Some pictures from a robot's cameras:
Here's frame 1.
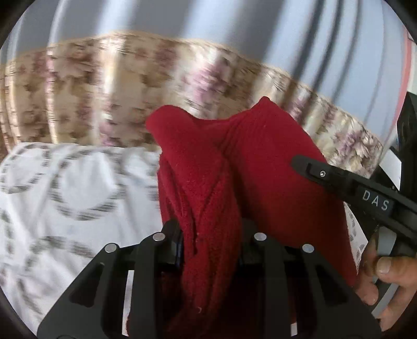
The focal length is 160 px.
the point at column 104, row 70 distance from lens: 28.1 cm.
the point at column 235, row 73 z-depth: 44.1 cm.
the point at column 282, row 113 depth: 18.4 cm.
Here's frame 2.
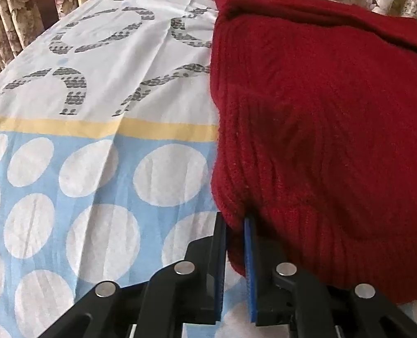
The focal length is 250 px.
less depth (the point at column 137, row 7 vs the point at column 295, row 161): The point at column 295, row 161.
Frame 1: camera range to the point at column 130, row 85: 33.1 cm.
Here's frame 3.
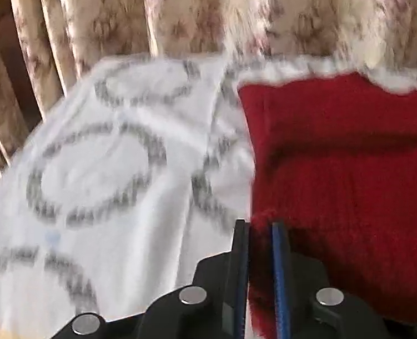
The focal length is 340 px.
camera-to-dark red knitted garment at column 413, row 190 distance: 28.3 cm.
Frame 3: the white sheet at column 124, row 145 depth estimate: 39.6 cm.
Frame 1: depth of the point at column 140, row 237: 18.5 cm.
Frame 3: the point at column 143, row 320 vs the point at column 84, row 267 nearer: The point at column 143, row 320.
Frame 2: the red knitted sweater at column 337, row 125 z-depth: 16.8 cm.
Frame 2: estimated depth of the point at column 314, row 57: 23.4 cm.
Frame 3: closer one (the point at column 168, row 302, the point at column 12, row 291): The point at column 168, row 302.
